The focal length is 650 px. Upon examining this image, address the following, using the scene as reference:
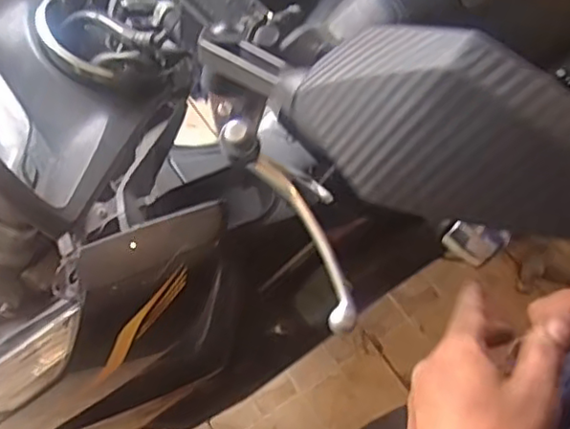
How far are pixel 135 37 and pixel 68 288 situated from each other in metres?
0.21

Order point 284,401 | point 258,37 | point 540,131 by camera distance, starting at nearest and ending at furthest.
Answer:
point 540,131 → point 258,37 → point 284,401

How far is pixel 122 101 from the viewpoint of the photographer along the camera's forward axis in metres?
0.59

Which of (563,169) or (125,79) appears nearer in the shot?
(563,169)

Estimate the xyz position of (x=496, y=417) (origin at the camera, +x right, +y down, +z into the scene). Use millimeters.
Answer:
(106, 103, 329)

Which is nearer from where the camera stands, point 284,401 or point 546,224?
point 546,224

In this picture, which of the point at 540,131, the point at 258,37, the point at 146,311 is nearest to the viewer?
the point at 540,131

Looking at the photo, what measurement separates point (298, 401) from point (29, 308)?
963mm

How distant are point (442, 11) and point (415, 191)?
30.13 inches

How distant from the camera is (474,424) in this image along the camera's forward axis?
0.33 meters

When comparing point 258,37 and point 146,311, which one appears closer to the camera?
point 258,37

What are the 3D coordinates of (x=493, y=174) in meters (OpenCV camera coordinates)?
(0.075, -0.014, 0.240)

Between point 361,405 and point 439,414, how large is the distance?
1135 millimetres

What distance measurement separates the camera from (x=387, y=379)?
4.750 ft

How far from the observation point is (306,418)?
1.40 metres

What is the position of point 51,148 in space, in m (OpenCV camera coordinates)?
(-0.209, -0.058, 0.565)

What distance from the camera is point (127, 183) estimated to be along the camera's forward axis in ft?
1.76

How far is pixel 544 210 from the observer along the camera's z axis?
0.770ft

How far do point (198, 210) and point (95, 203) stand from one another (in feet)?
0.30

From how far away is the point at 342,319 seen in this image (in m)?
0.44

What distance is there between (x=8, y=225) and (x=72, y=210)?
0.06m

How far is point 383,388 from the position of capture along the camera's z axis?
1442 millimetres

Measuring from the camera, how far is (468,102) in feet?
0.77
